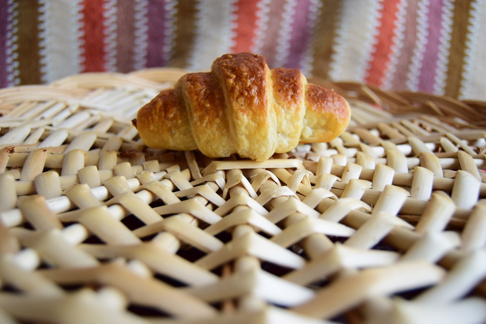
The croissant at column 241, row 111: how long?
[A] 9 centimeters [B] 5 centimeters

A

